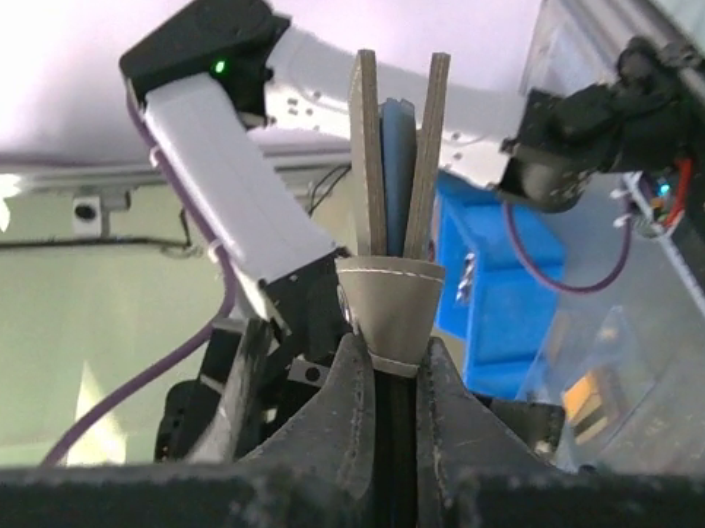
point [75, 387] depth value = 158.8 centimetres
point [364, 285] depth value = 11.7 centimetres
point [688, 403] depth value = 50.4 centimetres
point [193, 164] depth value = 42.2 centimetres
